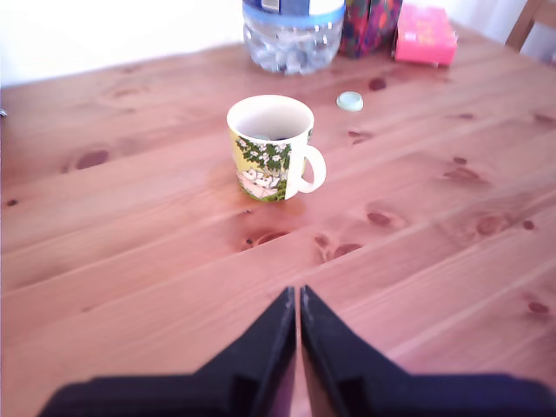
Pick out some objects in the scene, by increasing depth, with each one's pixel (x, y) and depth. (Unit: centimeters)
yellow floral mug: [270, 134]; 42.3 cm
light blue bottle cap: [348, 101]; 55.0 cm
clear plastic bottle: [287, 44]; 56.4 cm
pink box: [425, 34]; 63.8 cm

